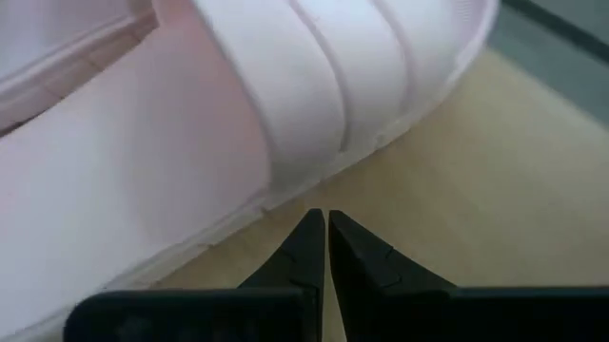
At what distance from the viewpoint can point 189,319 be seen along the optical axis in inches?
1.39

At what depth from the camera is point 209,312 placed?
1.37 inches

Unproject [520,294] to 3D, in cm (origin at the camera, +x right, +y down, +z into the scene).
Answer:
(2.5, 1.4, 3.5)

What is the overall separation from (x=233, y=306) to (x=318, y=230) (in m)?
0.054

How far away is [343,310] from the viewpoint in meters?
0.084

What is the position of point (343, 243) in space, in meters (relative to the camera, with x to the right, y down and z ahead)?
(0.010, 0.019, 0.081)

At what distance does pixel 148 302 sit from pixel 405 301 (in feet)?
0.115

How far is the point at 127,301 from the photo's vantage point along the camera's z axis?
3.5cm

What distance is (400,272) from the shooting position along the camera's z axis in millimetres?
63

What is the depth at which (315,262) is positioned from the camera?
0.069 meters

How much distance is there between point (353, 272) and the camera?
7.2cm

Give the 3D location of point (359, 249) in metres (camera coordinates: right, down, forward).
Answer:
(0.013, 0.019, 0.074)

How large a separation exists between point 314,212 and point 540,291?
0.071 m

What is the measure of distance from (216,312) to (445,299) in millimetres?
26

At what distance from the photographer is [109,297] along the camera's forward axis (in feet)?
0.117

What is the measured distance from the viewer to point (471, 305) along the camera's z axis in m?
0.035

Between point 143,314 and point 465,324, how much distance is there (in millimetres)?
37
